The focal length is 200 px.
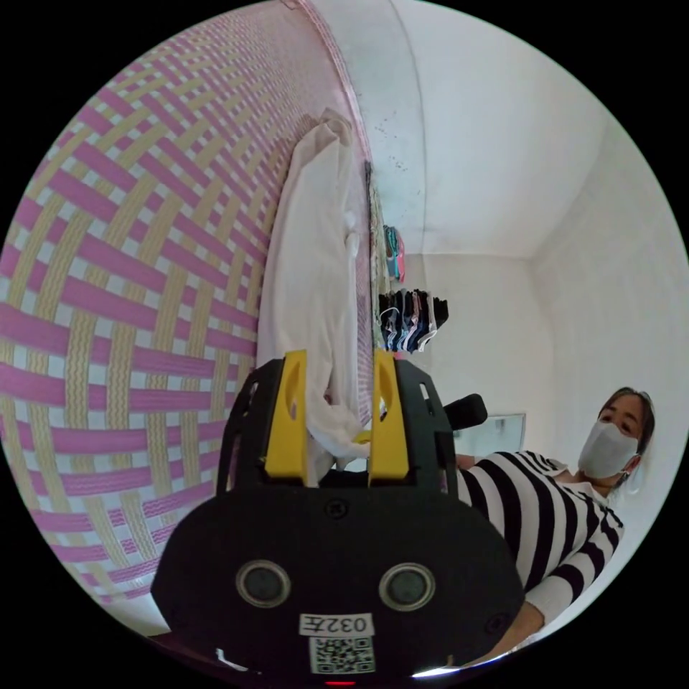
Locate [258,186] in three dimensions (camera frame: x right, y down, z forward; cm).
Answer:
(-9.2, -17.1, 15.5)

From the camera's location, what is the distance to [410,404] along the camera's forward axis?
84 millimetres

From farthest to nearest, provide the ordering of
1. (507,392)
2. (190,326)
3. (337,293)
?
(507,392)
(337,293)
(190,326)

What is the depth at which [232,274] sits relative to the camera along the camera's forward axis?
0.461 ft

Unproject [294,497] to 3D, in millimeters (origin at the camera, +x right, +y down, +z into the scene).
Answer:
(-15, 41, 48)

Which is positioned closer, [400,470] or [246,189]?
[400,470]

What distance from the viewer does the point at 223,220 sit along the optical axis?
123 mm

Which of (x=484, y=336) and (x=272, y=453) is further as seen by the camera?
(x=484, y=336)

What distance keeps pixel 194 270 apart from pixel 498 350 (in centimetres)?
234.1

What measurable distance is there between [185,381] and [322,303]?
0.226 m

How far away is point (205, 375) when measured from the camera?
0.389 ft

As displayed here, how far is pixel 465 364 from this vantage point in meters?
1.832

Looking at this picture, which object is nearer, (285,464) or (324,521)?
(324,521)

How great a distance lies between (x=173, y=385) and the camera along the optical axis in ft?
0.307

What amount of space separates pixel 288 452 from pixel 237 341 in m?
0.117

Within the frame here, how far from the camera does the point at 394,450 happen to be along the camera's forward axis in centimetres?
6.8

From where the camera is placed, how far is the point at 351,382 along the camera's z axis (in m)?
0.415

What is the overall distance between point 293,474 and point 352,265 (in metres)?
0.485

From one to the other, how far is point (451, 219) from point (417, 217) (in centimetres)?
33.6

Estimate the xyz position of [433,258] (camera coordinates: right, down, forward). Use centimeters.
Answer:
(101.0, -109.4, 208.4)

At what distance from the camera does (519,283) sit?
174.4 cm

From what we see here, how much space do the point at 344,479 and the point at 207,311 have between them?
338 millimetres

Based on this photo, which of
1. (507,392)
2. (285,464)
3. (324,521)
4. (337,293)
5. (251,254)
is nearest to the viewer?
(324,521)
